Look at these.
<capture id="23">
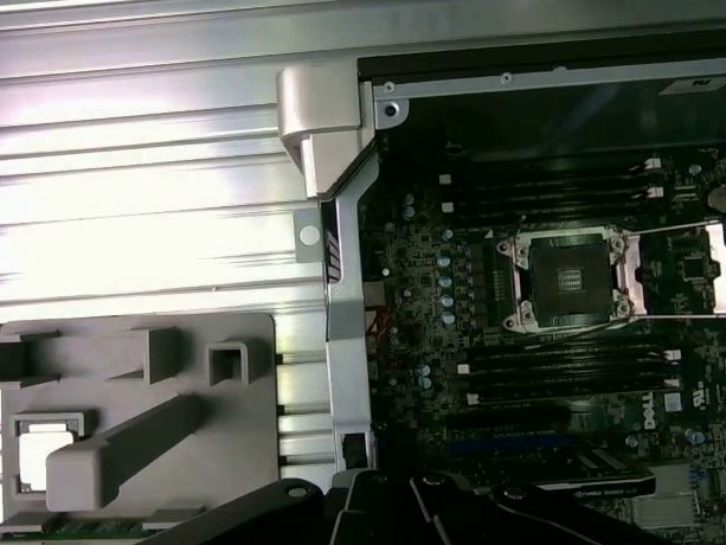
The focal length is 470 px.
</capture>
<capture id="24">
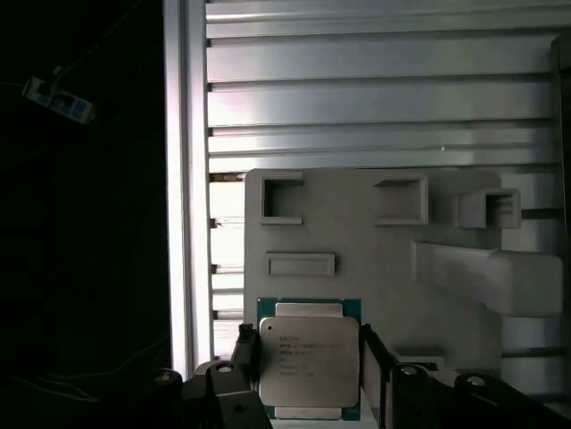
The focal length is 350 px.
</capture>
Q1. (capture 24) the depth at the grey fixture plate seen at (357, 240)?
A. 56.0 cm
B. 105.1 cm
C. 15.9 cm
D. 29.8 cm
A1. D

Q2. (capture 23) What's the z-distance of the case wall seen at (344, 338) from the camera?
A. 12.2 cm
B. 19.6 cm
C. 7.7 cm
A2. B

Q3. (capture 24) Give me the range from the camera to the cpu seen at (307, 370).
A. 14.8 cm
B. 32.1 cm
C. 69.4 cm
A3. A

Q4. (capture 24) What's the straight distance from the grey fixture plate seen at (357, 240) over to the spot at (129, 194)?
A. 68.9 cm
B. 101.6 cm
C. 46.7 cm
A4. B

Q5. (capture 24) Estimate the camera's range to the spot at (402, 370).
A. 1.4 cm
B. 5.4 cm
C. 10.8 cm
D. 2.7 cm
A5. C

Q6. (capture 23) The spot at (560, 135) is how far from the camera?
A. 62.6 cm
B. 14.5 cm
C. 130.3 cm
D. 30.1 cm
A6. D

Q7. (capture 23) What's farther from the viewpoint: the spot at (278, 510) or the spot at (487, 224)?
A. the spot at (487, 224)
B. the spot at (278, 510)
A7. A

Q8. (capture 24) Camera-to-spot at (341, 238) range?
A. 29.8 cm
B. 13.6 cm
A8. A

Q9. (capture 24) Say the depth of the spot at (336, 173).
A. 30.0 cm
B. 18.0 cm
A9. A

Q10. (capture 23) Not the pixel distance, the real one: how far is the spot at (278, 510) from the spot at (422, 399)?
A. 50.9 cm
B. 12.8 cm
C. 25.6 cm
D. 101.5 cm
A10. C

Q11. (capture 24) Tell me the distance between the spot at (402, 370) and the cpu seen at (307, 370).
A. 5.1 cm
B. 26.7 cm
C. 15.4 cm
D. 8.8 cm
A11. A

